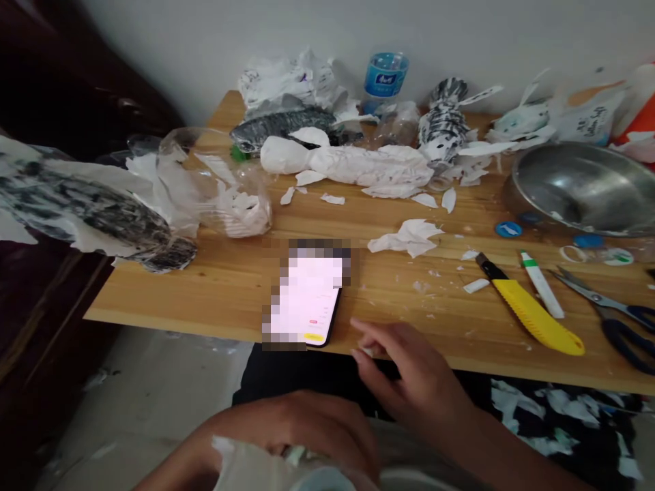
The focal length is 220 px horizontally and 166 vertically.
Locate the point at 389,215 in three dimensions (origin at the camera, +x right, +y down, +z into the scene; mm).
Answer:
(94, -61, 331)

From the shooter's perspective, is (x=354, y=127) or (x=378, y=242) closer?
(x=378, y=242)

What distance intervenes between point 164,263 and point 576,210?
60.3 centimetres

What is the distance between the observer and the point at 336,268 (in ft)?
0.96

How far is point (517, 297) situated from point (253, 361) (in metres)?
0.43

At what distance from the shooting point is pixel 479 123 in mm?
433

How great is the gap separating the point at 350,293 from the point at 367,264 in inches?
2.24

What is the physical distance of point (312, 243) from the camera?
1.037 feet

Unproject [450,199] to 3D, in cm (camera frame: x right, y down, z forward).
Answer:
(19.2, -9.5, 34.4)

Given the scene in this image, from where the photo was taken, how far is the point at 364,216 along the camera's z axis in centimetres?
32.9

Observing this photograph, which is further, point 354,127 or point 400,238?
point 354,127

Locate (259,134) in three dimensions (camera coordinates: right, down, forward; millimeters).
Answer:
(-102, -222, 322)

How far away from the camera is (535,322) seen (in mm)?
261

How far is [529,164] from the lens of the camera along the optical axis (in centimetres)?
34.0

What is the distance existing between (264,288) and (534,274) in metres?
0.35

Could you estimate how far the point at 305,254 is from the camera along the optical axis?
327mm

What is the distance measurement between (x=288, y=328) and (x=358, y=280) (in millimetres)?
116

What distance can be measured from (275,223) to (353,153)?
16.9cm

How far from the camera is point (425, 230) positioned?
0.29 m

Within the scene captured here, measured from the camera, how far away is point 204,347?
2.631 feet
